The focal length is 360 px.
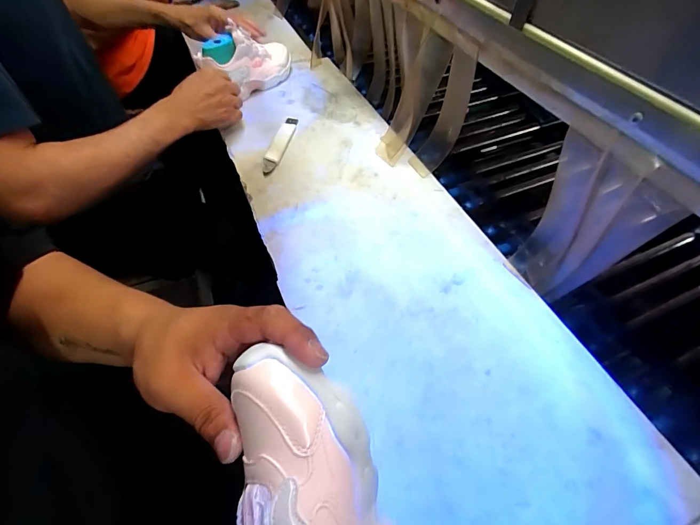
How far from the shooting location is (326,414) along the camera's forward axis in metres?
0.198

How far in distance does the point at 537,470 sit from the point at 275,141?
58.6 cm

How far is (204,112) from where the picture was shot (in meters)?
0.574

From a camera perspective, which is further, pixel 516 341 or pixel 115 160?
pixel 115 160

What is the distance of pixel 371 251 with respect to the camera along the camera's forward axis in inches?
19.62

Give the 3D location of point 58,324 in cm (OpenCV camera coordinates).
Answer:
(-24.5, 5.2, 30.6)

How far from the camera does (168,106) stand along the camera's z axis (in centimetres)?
54.6

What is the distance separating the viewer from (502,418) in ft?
1.194

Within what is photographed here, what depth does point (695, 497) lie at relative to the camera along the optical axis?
1.076ft

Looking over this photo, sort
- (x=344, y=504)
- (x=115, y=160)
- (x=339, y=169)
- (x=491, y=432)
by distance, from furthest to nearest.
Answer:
(x=339, y=169), (x=115, y=160), (x=491, y=432), (x=344, y=504)

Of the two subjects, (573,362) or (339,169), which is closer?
(573,362)

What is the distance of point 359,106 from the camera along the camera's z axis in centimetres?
72.9

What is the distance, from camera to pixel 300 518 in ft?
0.586

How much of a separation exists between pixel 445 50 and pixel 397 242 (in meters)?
0.266

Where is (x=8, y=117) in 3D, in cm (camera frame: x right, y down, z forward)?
(-37.6, -15.9, 40.0)

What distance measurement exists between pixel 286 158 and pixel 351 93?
246 millimetres

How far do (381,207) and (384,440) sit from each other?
1.066 feet

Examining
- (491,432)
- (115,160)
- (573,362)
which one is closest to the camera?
(491,432)

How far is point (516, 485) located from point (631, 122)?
0.332m

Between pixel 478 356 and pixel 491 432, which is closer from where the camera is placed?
pixel 491 432

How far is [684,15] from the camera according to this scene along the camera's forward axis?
1.455 feet

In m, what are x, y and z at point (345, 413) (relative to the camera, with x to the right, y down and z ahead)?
(-0.002, 0.084, 0.203)

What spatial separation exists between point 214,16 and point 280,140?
337mm
